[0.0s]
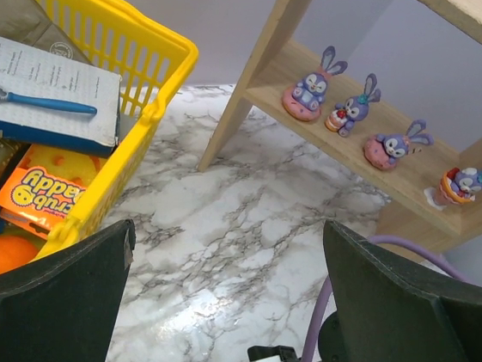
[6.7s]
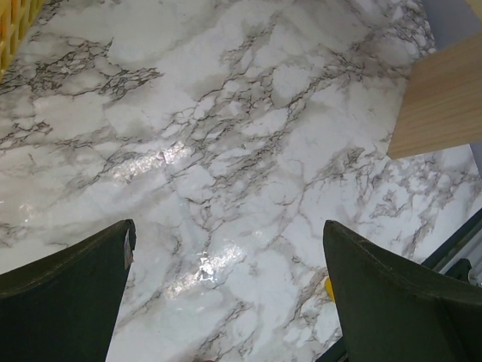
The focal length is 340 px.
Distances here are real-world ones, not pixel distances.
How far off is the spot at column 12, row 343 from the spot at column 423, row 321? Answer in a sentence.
The distance from the spot at column 423, row 321 to the spot at column 12, row 343 is 0.086 m.
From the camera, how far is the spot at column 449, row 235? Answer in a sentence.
The distance between the lens and the spot at column 449, row 235 is 0.582 m.
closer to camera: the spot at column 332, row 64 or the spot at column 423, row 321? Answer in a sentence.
Between the spot at column 332, row 64 and the spot at column 423, row 321, the lens is nearest to the spot at column 423, row 321.
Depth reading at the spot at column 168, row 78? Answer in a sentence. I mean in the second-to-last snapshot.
The estimated depth of the spot at column 168, row 78 from the camera is 0.471 m.
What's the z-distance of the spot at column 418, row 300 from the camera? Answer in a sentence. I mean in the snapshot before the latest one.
Seen from the camera, the spot at column 418, row 300 lies at a depth of 0.068 m.
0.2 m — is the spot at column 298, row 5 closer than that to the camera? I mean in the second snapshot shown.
Nope
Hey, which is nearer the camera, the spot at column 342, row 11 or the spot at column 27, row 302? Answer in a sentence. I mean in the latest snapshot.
Looking at the spot at column 342, row 11 and the spot at column 27, row 302, what sits nearer the lens is the spot at column 27, row 302.
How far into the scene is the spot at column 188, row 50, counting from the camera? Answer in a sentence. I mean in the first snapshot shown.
The distance between the lens and the spot at column 188, row 50 is 0.434 m.
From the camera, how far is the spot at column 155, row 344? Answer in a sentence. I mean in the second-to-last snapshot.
Relative to the camera, the spot at column 155, row 344 sits at a depth of 0.452 m.
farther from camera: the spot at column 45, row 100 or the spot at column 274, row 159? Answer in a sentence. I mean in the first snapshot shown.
Between the spot at column 45, row 100 and the spot at column 274, row 159, the object deeper in the scene is the spot at column 274, row 159.
